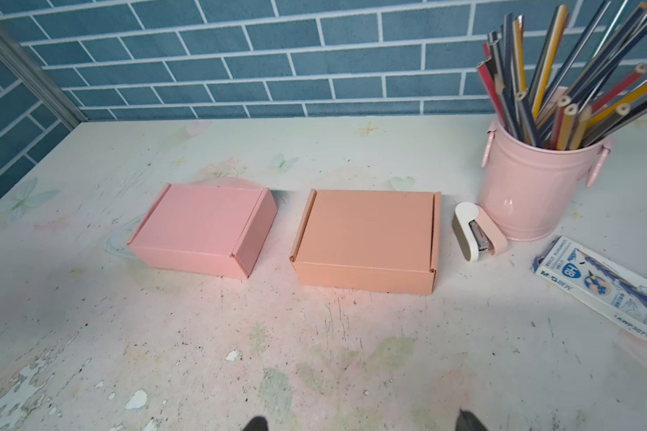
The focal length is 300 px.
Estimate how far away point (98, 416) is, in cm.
30.2
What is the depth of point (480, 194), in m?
0.347
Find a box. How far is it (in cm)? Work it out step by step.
Pixel: (366, 240)
Edge pixels: (296, 237), (438, 244)
Size in the image = sqrt((438 - 296)^2 + (244 - 237)^2) = 142 px
True size ≈ 15.5 cm
Depth = focal length * true size / size in the image = 300 * 15.5 / 142 = 32.7 cm
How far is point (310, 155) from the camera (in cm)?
48.1
